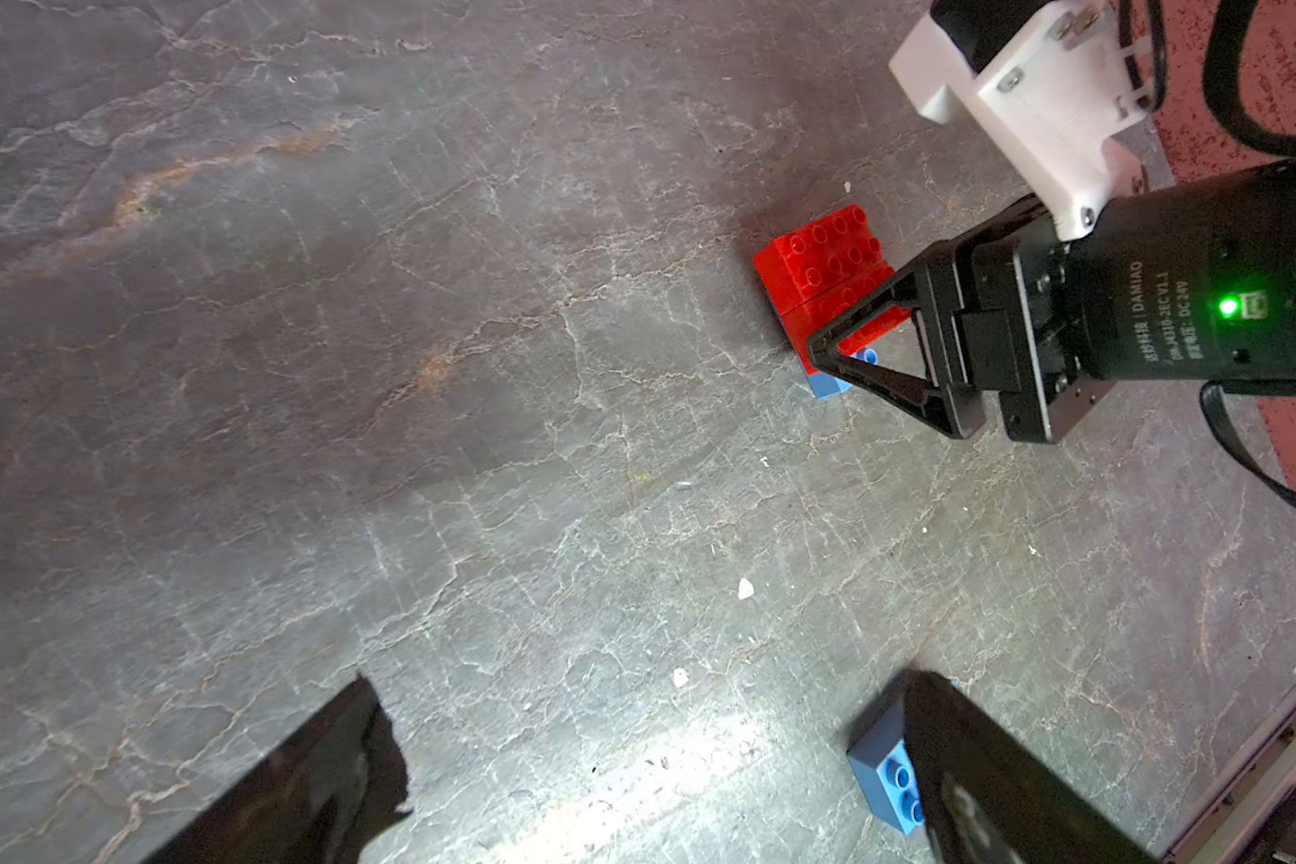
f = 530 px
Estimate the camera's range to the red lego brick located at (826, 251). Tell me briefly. Depth: 26.9 cm.
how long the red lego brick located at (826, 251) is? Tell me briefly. Somewhere around 6.3 cm.
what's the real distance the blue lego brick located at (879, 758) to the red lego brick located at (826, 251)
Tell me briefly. About 22.7 cm, straight-line.
